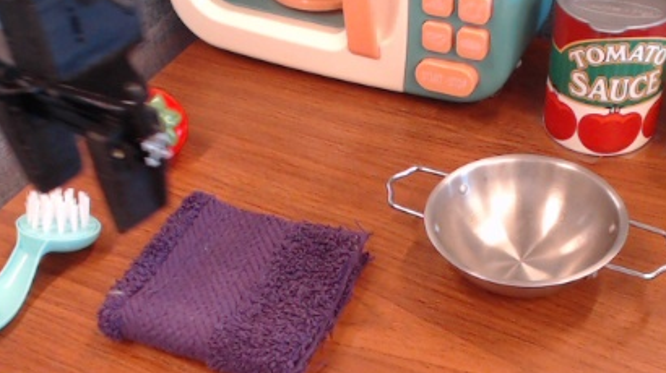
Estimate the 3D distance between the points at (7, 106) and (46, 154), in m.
0.030
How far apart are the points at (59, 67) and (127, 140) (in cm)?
3.7
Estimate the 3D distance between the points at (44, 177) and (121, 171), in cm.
7.4
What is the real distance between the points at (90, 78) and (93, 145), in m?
0.025
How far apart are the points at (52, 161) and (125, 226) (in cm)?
6.2
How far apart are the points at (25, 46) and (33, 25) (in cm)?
1.6
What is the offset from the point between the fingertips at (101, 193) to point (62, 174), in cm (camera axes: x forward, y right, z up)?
1.3, -2.1, 1.0
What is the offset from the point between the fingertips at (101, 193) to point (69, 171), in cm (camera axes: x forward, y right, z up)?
1.5, -1.9, 1.2
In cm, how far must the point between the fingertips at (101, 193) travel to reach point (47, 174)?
2.8
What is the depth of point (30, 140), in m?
0.423
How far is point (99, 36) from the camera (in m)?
0.382
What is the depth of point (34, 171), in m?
0.430
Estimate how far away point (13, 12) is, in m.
0.363
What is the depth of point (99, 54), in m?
0.385
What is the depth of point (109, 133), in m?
0.372
